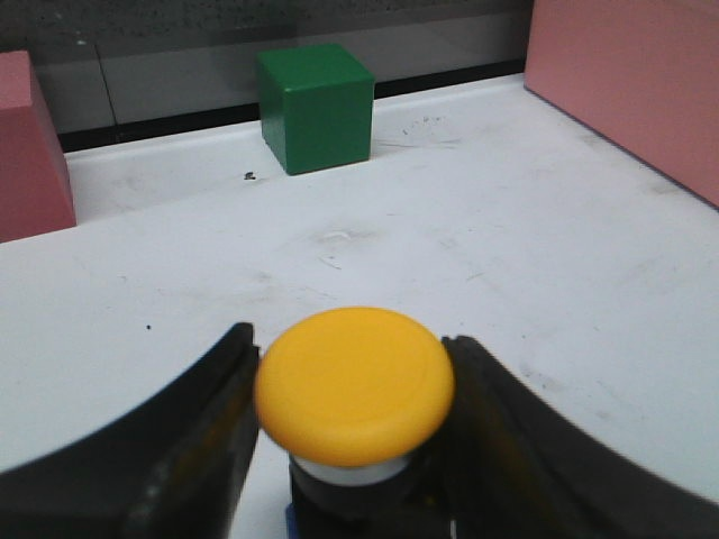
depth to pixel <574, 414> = 7.4 inches.
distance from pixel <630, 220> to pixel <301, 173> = 6.6 inches.
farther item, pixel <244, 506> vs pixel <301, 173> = Pixel <301, 173>.
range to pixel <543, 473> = 2.9 inches.
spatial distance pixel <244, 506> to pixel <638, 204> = 9.3 inches.
